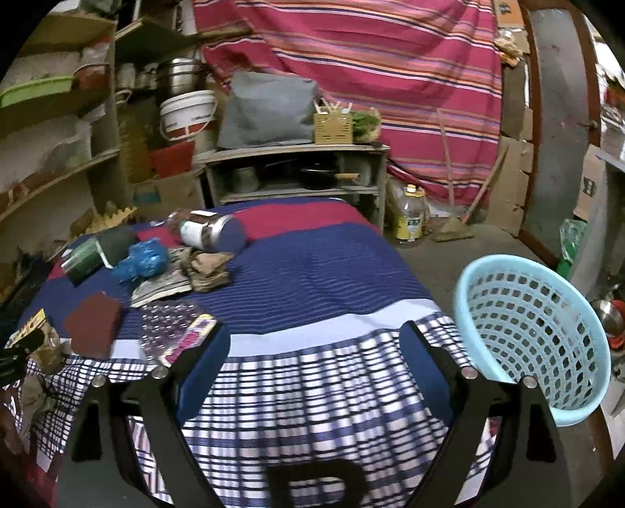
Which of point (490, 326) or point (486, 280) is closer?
point (486, 280)

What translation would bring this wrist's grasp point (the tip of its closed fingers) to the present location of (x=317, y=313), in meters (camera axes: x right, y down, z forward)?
(0.003, 0.018, 0.093)

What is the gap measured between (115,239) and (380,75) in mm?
1363

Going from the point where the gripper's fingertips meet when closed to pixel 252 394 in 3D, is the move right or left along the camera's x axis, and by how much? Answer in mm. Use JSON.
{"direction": "left", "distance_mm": 47}

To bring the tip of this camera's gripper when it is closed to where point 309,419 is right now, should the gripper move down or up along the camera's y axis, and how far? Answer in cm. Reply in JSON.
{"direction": "down", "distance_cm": 7.4}

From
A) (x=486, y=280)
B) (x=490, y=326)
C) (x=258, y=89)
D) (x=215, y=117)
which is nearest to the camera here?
(x=486, y=280)

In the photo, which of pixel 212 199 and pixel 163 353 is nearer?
pixel 163 353

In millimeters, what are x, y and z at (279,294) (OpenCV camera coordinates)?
(-36, 40, 250)

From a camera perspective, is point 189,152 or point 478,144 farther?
point 478,144

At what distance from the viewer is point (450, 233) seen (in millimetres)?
1300

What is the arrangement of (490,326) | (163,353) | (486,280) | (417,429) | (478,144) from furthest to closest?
(478,144) > (490,326) > (486,280) > (163,353) > (417,429)

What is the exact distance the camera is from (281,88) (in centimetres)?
81.2

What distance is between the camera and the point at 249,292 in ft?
0.838

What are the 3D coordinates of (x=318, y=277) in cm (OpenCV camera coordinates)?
(0.6, 2.3, 26.6)

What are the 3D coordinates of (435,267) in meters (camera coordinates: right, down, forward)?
(0.610, 0.053, 1.097)

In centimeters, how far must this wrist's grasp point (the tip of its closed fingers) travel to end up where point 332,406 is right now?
7.0

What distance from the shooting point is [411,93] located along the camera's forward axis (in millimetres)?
1054

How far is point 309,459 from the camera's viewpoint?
11.2 centimetres

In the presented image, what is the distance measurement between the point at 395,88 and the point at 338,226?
3.885ft

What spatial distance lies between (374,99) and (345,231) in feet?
3.718

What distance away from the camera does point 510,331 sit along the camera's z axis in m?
0.285

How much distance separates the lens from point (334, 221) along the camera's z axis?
1.221 ft

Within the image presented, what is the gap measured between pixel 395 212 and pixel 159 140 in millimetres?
1319

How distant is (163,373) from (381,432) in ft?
0.445

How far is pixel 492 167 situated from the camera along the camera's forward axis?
124.3cm

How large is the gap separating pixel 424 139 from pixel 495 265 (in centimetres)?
126.0

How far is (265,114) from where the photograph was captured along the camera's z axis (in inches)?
34.04
